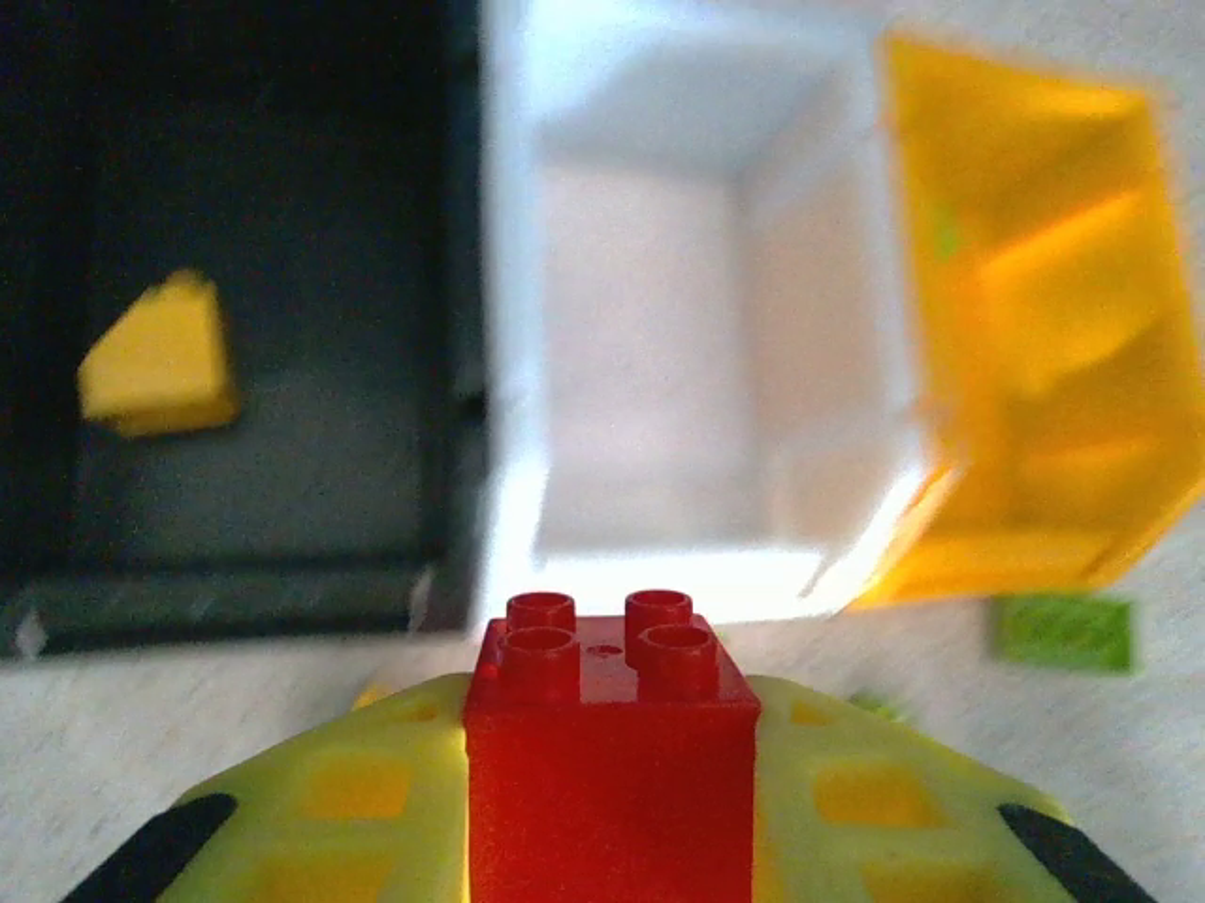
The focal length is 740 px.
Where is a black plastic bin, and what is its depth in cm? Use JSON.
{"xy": [245, 595], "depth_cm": 18.2}
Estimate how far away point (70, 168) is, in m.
0.204
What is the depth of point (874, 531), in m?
0.216
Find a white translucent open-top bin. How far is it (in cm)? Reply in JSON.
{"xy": [659, 565], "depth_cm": 21.2}
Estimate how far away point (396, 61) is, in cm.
21.5
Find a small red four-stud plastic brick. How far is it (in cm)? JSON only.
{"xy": [605, 744], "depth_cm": 7.0}
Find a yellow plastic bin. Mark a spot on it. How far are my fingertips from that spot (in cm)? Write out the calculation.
Where the fingertips would meet: pixel (612, 719), depth ≈ 9.3 cm
Yellow plastic bin: pixel (998, 548), depth ≈ 24.9 cm
Forward = object depth - fingertip depth = 24.9 - 9.3 = 15.6 cm
Right of the fingertips ≈ 13.4 cm
Down from the fingertips ≈ -0.1 cm
Total distance = sqrt(forward^2 + right^2 + down^2) = sqrt(15.6^2 + 13.4^2 + (-0.1)^2) = 20.6 cm
